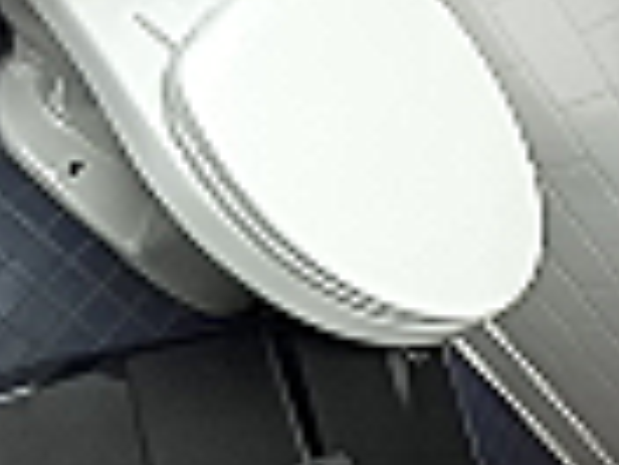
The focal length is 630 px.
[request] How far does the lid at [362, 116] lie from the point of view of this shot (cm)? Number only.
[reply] 61.7
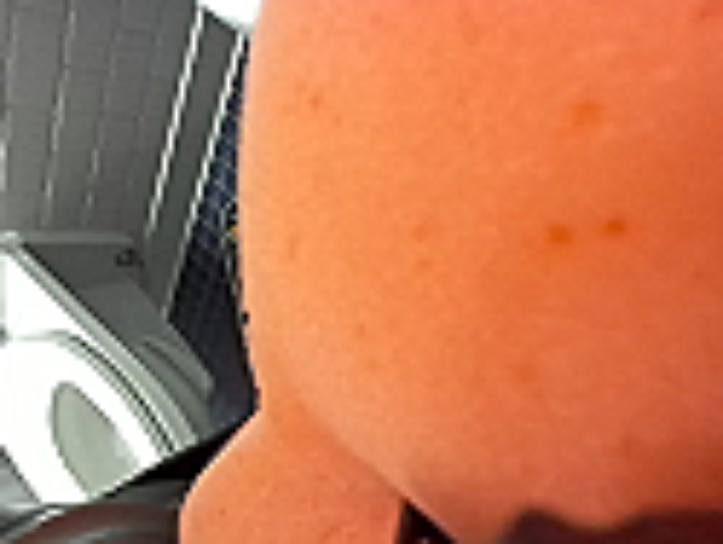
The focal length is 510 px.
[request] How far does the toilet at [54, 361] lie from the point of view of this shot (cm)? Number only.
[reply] 94.0
